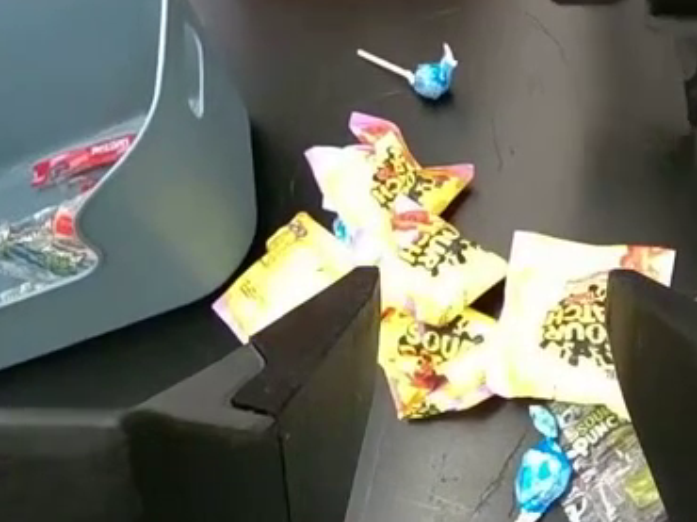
The small blue-wrapped lollipop @ (x=430, y=81), left or right of the fingertips, and how much? Give it in mm. A rough figure will do.
=> left by 16
The blue-grey bin @ (x=59, y=57), left or right of the fingertips, and how much? Give it in mm. A rough figure will do.
=> left by 247
Estimate how much forward motion is left before the fingertips draw level with the small blue-wrapped lollipop @ (x=430, y=81). Give it in mm. A rough figure will do. Number only.
=> 268
Going 100 mm along the direction the fingers point: short of the blue-grey bin @ (x=59, y=57) still? (Y/N)
=> Y.
In the wrist camera, up or down from the end effector centerline, how far is the blue-grey bin @ (x=59, y=57)? Give it in mm. A rough figure will do.
=> up by 8
